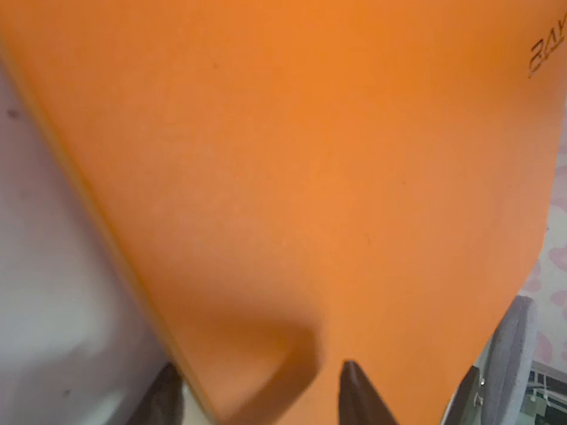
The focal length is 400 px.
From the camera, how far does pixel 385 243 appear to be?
4.68 inches

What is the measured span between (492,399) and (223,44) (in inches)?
21.02

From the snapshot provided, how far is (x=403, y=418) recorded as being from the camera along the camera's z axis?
0.164 metres

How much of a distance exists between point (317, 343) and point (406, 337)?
53 millimetres

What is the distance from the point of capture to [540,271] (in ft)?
1.940

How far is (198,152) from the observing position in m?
0.065

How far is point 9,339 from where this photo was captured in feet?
0.203

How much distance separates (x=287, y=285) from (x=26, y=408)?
52 millimetres

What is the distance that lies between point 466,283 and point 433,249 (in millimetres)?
44

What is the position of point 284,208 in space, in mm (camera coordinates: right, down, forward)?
(0, -1, 84)

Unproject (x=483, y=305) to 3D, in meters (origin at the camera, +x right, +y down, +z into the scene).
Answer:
(0.095, 0.040, 0.206)

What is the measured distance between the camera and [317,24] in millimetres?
75

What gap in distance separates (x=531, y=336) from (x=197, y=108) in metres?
0.563

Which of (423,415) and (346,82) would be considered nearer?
(346,82)

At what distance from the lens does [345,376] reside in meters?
0.093

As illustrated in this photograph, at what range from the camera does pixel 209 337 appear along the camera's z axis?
81mm

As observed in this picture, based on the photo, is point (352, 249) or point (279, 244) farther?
point (352, 249)

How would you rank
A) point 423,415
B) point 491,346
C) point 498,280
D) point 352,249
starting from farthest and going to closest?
1. point 491,346
2. point 498,280
3. point 423,415
4. point 352,249

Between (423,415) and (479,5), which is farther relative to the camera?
(423,415)

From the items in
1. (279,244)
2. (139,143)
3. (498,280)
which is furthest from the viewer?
(498,280)

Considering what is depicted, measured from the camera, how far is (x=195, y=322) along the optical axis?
7.7 centimetres

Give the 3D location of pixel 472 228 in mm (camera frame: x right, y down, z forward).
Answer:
(76, 5, 170)

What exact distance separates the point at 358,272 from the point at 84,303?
69 mm
